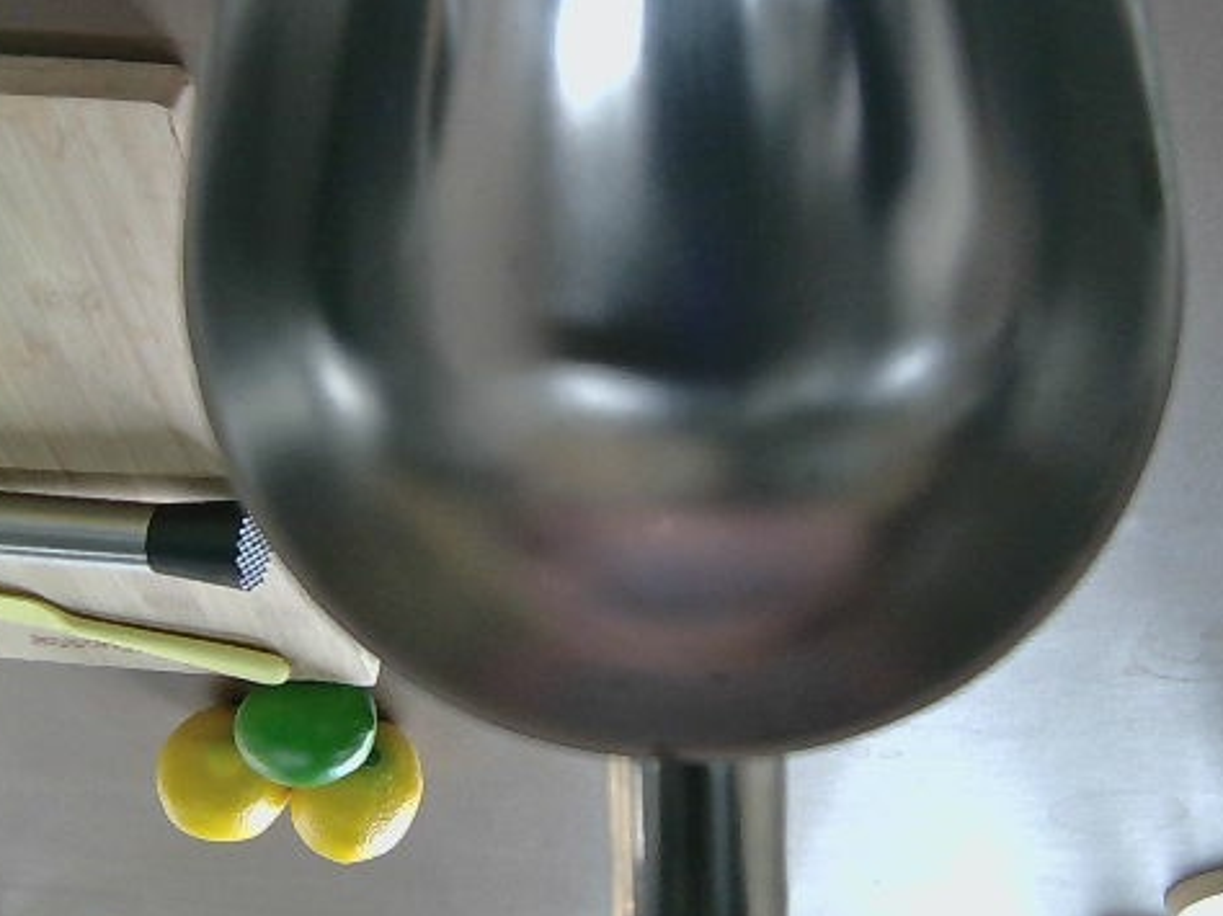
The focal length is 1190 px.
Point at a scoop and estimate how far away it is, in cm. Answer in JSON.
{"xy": [679, 269], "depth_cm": 11.3}
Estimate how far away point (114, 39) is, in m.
0.29
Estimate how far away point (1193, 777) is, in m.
0.58
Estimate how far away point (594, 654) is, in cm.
11.6
